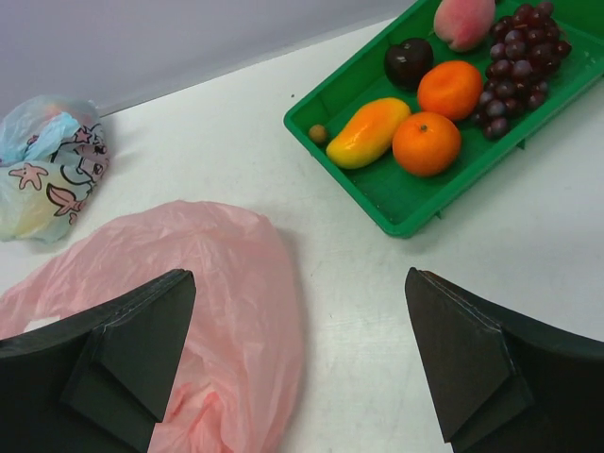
**Question:** Which is nearer in depth, the dark plum at [408, 61] or the pink bag at [216, 274]?
**Answer:** pink bag

**Question:** I'm about to grab the dark plum at [408, 61]. How wide is it? (Unit: inches) Number only.
**Answer:** 2.3

**Question:** Can you tell me which is farther away, the yellow-orange mango at [367, 132] or the tray at [415, 226]?
**Answer:** yellow-orange mango

**Question:** Camera distance of the pink peach at [463, 22]? (Unit: inches) Number only.
**Answer:** 17.6

